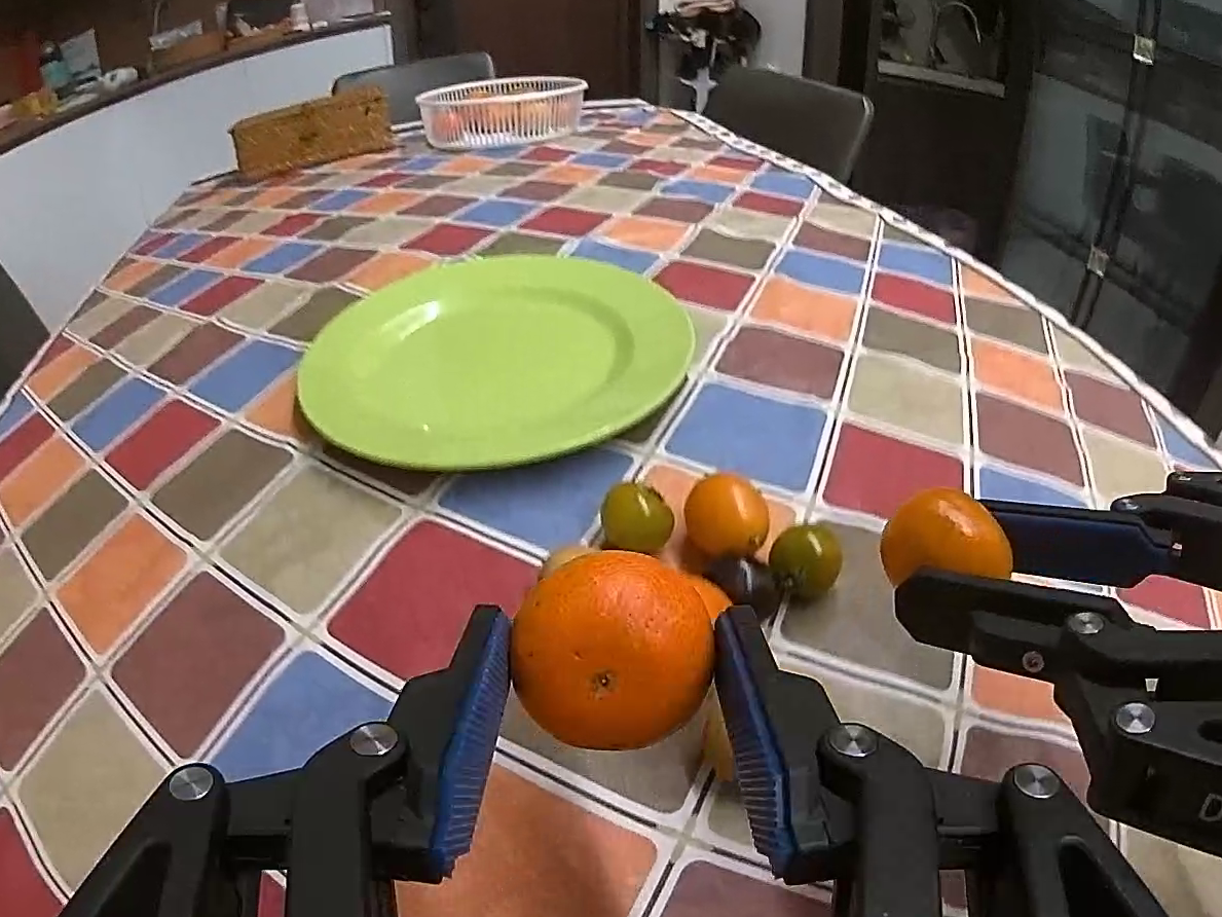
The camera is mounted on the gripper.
[request] which one closer to camera, the white basket or the small orange at pixel column 609, row 636?
[reply] The small orange
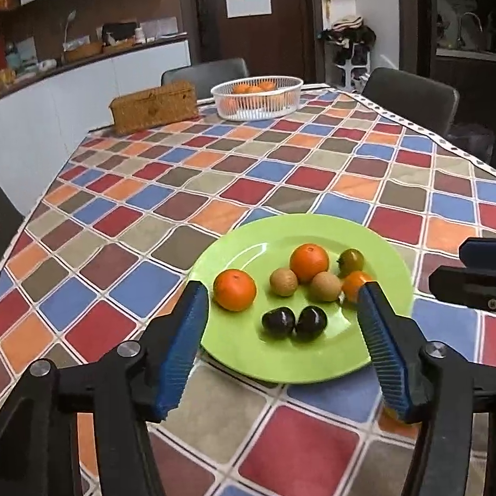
[request] which one closer to camera, the white basket or the small orange fruit at pixel column 235, row 290?
[reply] The small orange fruit
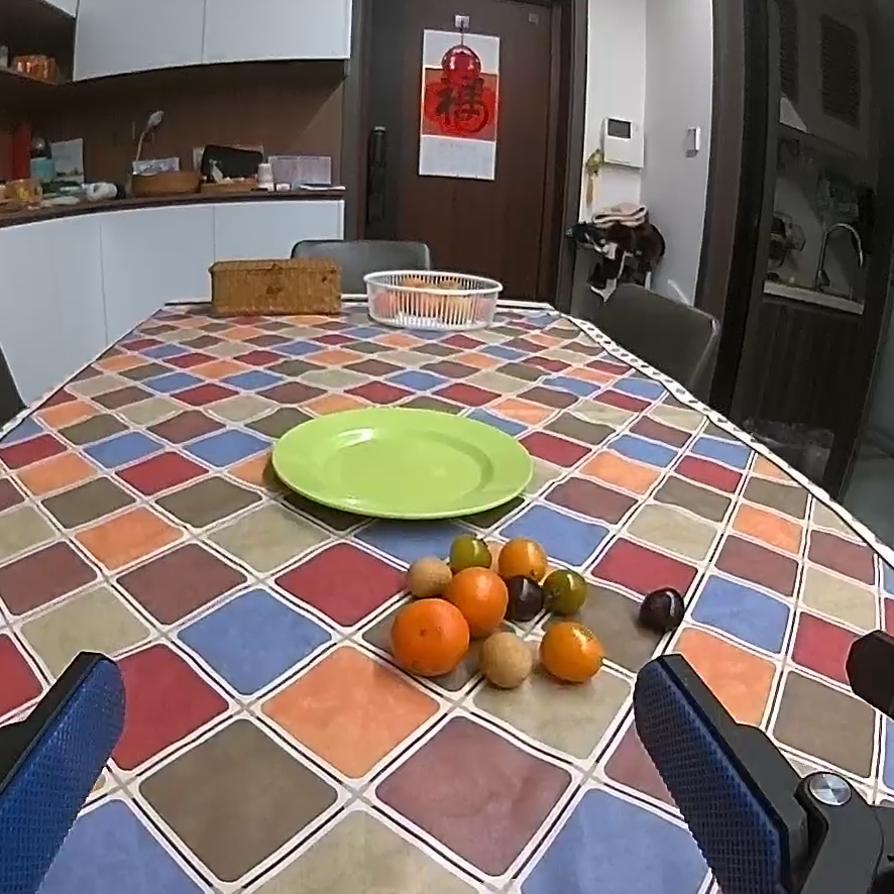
[request] which one closer to camera, the wicker box or the small orange at pixel column 428, row 632?
[reply] The small orange
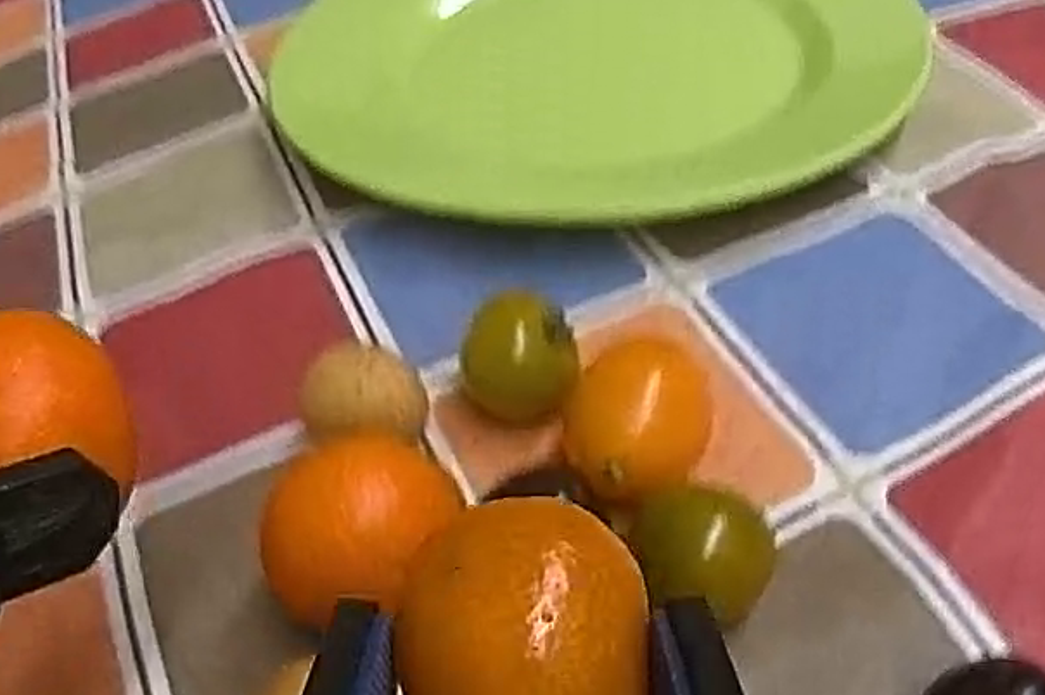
[request] which one closer to camera, the green plate or the slightly smaller orange at pixel column 634, row 426?
[reply] The slightly smaller orange
